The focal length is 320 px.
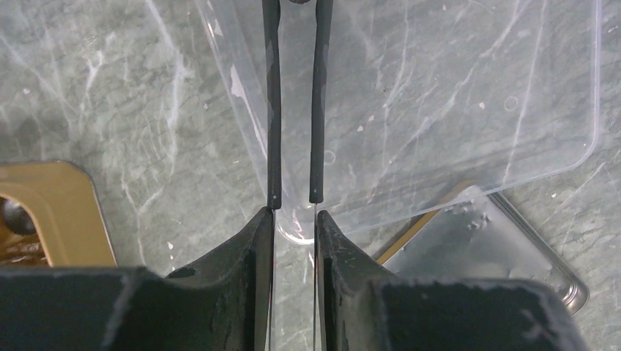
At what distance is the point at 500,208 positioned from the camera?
0.861ft

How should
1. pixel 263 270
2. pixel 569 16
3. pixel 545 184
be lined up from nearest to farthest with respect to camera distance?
pixel 263 270 → pixel 569 16 → pixel 545 184

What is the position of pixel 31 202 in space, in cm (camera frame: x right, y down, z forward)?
(-15.6, 1.4, 17.6)

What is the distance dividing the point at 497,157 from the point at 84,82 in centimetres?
30.5

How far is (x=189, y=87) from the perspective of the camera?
0.214m

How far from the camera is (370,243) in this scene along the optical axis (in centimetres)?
26.4

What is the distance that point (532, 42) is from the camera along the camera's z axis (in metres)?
0.223

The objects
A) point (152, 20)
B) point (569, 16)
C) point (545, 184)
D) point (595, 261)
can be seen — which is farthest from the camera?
point (595, 261)

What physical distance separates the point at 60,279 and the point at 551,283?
1.220 ft

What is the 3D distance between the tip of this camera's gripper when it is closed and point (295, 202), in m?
0.098

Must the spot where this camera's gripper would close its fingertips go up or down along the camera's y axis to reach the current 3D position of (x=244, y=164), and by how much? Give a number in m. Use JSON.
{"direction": "up", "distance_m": 0.027}

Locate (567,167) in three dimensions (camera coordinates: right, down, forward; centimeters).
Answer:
(21.2, -0.9, 25.7)

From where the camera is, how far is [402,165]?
0.244 meters

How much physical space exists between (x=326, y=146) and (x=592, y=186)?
0.759 feet

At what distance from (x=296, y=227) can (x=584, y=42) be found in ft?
0.827

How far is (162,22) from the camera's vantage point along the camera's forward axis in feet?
0.655

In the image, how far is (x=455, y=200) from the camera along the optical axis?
0.842ft

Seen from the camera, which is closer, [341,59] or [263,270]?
[263,270]

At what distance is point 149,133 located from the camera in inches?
8.70

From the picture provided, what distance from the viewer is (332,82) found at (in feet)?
0.722

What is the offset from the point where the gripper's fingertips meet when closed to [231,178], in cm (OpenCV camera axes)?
(-5.3, -1.6, 8.7)

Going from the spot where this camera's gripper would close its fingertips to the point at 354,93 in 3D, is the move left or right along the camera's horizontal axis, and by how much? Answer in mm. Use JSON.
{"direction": "right", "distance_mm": 38}

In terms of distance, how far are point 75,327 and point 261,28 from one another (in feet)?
0.682

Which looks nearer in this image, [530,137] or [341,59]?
[341,59]

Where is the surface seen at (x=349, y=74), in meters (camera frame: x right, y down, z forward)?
(0.028, -0.072, 0.219)

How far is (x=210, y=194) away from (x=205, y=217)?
0.020 m
